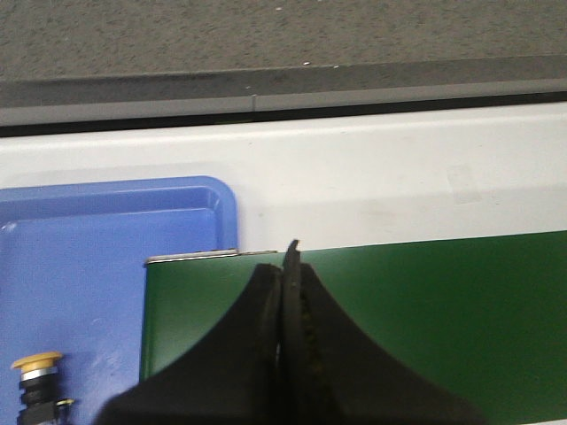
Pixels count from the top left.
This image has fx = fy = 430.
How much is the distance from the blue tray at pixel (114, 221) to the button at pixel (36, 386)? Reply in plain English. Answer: My estimate is 16.1 centimetres.
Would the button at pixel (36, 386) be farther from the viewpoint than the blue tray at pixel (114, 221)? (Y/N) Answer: N
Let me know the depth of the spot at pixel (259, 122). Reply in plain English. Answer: Approximately 51.5 centimetres.
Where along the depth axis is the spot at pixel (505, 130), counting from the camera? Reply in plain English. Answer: Approximately 51.6 centimetres.
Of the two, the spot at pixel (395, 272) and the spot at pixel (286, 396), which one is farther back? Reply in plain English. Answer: I think the spot at pixel (395, 272).
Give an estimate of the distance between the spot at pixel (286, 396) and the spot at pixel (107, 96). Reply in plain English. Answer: Approximately 42.5 centimetres.
